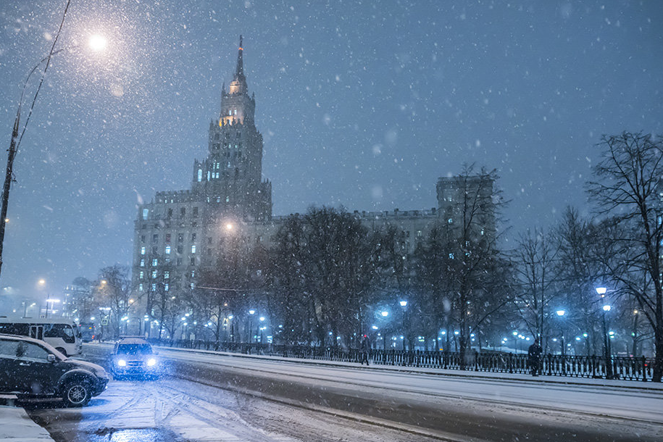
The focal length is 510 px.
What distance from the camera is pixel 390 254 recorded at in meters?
51.8

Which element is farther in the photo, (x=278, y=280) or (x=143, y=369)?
(x=278, y=280)

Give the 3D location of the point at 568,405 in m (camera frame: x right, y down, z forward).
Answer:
(7.03, 5.48, 15.00)

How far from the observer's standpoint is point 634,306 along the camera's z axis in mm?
40761

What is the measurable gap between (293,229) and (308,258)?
4486 mm

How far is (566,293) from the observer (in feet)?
140

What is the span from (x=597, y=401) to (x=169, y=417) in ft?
43.1

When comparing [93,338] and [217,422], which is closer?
[217,422]

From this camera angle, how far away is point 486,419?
12.0m

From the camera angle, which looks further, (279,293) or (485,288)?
(279,293)

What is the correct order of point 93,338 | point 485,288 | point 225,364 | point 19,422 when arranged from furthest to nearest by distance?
point 93,338 > point 485,288 > point 225,364 > point 19,422

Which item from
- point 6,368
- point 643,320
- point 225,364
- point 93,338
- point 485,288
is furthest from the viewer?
point 93,338

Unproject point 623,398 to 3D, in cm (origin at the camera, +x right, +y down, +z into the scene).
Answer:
(1015, 617, 1758)

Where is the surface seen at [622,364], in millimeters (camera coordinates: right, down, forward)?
(14390, 7119, 25005)

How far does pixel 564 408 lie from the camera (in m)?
14.3

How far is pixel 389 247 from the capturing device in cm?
5120

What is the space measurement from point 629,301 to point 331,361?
21583mm

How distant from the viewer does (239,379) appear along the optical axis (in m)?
20.7

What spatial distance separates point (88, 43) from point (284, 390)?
41.7ft

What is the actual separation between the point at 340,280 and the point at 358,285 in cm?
184

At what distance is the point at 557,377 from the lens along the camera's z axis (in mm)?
24577

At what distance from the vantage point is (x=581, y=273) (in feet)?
130

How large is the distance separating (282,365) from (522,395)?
18280 mm
